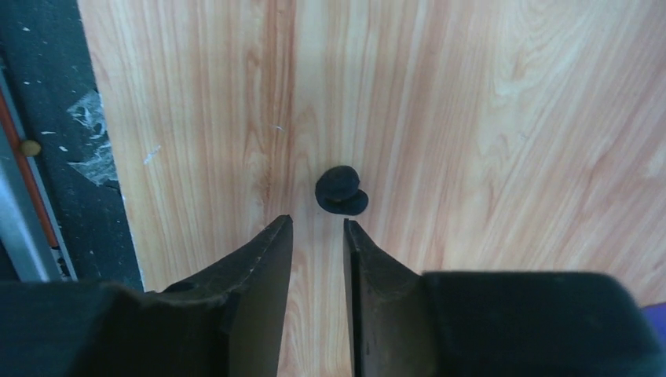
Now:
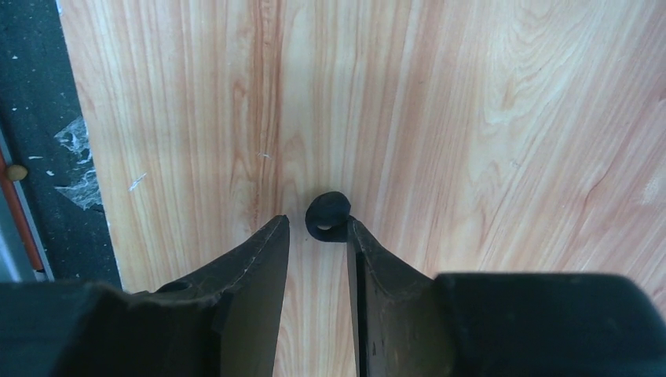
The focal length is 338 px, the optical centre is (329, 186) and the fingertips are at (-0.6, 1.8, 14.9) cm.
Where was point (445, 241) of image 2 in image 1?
[454, 214]
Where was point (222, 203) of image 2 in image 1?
[235, 177]
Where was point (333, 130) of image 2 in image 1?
[345, 101]
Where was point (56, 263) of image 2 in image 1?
[70, 240]
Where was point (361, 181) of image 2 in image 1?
[372, 152]
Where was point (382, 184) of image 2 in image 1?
[392, 155]
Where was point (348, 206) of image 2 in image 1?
[357, 181]
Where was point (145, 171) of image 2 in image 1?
[160, 144]
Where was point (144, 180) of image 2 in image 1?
[159, 153]
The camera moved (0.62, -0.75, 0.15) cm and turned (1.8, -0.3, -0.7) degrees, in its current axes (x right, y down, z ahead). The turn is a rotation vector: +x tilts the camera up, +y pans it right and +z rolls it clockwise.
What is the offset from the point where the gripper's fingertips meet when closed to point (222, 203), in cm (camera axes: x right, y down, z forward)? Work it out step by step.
Same point in image 1: (235, 177)
Lens distortion: small
With the camera's turn undone = (235, 177) rotated by (-1.8, 0.3, 0.7) degrees = (237, 186)
Shift in y = 186 - 203 = -17 px
Pixels from centre = 186 - 186 = 0 px
Depth = (focal length * move down - pixels from centre * move ahead) / shift = (338 * (-0.75) - 0 * 0.15) / (-17) = (-253.5 - 0) / (-17) = -253.5 / (-17) = 14.9 cm
Right of the camera = (x - centre x) * depth / focal length = (222 - 329) * 14.9 / 338 = -4.7 cm
Down from the camera = (y - centre y) * depth / focal length = (203 - 186) * 14.9 / 338 = 0.7 cm
From the fingertips = (right, down, depth) - fingertips = (-4.7, 0.7, 14.9) - (-0.6, 1.8, 14.9) = (-4.1, -1.1, 0.0) cm
Between the fingers? maybe
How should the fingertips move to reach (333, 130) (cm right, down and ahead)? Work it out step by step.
Same point in image 1: (345, 101)
Lens distortion: small
With the camera's turn undone = (345, 101) rotated by (-1.8, 0.3, 0.7) degrees = (348, 112)
Shift in y = 112 - 130 = -18 px
Pixels from centre = 112 - 186 = -74 px
Depth = (focal length * move down - pixels from centre * move ahead) / shift = (338 * (-0.75) - (-74) * 0.15) / (-18) = (-253.5 - (-11.1)) / (-18) = -242.4 / (-18) = 13.5 cm
Right of the camera = (x - centre x) * depth / focal length = (333 - 329) * 13.5 / 338 = 0.2 cm
Down from the camera = (y - centre y) * depth / focal length = (130 - 186) * 13.5 / 338 = -2.2 cm
From the fingertips = (right, down, depth) - fingertips = (0.2, -2.2, 13.5) - (-0.6, 1.8, 14.9) = (0.8, -4.0, -1.4) cm
Between the fingers? no
